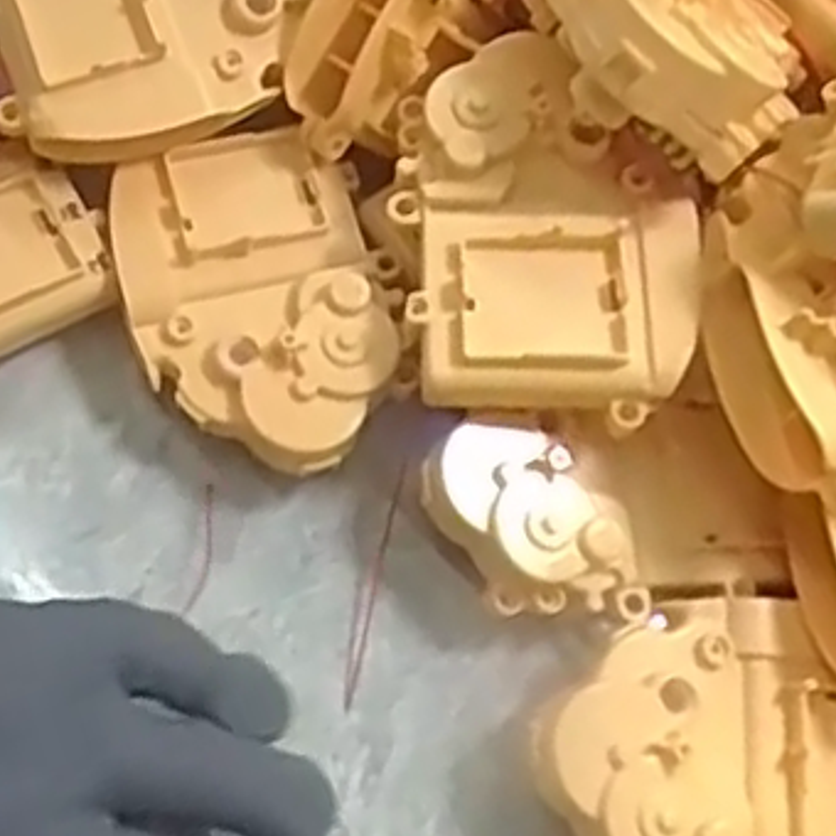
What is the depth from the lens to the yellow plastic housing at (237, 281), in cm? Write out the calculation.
Edges: (197, 142), (308, 476)
Physical size across the view ≈ 9.7 cm
Size in the image = √((308 - 197)² + (476 - 142)²) = 352 px
Focal length ≈ 1370 px
Depth = focal length × physical size / size in the image = 1370 × 9.7 / 352 = 37.8 cm
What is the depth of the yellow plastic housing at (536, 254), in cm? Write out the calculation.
Edges: (533, 31), (533, 412)
Physical size across the view ≈ 9.8 cm
Size in the image = 412 - 31 = 381 px
Depth = focal length × physical size / size in the image = 1370 × 9.8 / 381 = 35.2 cm
